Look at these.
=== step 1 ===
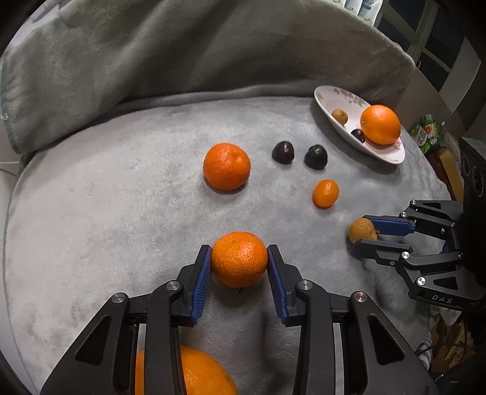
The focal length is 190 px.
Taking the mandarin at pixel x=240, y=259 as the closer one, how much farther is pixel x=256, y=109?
~12.6 centimeters
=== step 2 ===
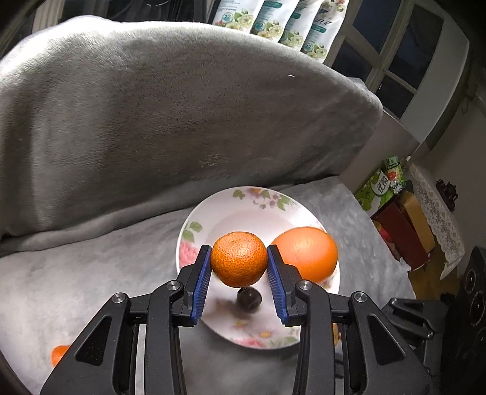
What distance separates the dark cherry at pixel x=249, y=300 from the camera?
~15.1 centimeters
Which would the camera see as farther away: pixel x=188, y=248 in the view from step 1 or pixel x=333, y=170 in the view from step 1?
Pixel x=333, y=170 in the view from step 1
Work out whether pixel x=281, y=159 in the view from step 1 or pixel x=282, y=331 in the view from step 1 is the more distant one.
Pixel x=281, y=159 in the view from step 1
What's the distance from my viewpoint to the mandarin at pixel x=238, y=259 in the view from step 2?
~10.1 centimeters
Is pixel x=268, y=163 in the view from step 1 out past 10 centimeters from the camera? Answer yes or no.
Yes
